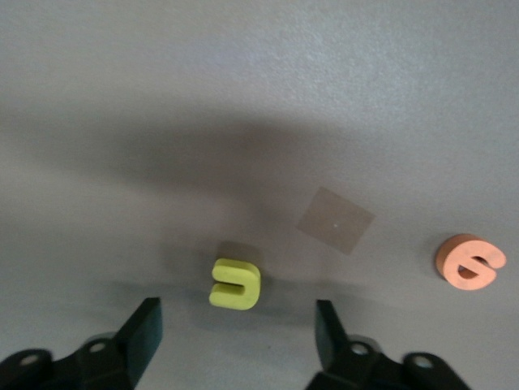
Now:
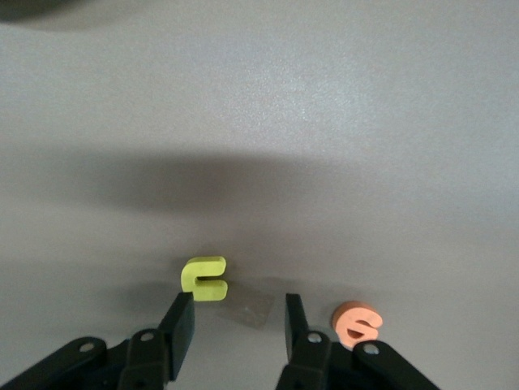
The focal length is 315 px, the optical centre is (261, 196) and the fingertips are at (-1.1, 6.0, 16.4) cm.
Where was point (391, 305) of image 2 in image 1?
[514, 246]
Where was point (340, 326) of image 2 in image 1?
[450, 261]
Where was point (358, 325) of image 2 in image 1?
[474, 262]
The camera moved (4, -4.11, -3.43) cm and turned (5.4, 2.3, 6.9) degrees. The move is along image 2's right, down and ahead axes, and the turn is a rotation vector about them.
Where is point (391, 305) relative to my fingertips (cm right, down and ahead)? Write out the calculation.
In image 1: (514, 246)
Lens distortion: small
Without the rotation = (514, 246) rotated by (-5.4, -2.3, -6.9) degrees = (503, 245)
Parallax in x = 503 - 391 = 112 px
Pixels from centre = 503 - 261 = 242 px
Depth = (focal length · move right - pixels from centre · move ahead) / parallax = (315 · 4 - 242 · (-3.43)) / 112 = (1260 - (-830.06)) / 112 = 2090.06 / 112 = 18.7 cm
Right of the camera ≈ 7.8 cm
Down from the camera ≈ 6.6 cm
From the fingertips = (right, down, depth) - fingertips = (7.8, 6.6, 18.7) - (-1.1, 6.0, 16.4) = (8.9, 0.6, 2.3) cm
Would the fingertips close on that exact spot? no
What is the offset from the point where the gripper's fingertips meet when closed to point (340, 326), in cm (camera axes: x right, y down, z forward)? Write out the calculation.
In image 1: (450, 261)
Lens distortion: small
Without the rotation = (450, 261) rotated by (-5.4, -2.3, -6.9) degrees = (445, 268)
Parallax in x = 445 - 340 = 105 px
Pixels from centre = 445 - 261 = 184 px
Depth = (focal length · move right - pixels from centre · move ahead) / parallax = (315 · 4 - 184 · (-3.43)) / 105 = (1260 - (-631.12)) / 105 = 1891.12 / 105 = 18.0 cm
Right of the camera = (x - centre x) · depth / focal length = (340 - 261) · 18.0 / 315 = 4.5 cm
Down from the camera = (y - centre y) · depth / focal length = (326 - 196) · 18.0 / 315 = 7.4 cm
From the fingertips = (right, down, depth) - fingertips = (4.5, 7.4, 18.0) - (-1.1, 6.0, 16.4) = (5.6, 1.4, 1.6) cm
Would the fingertips close on that exact spot? no
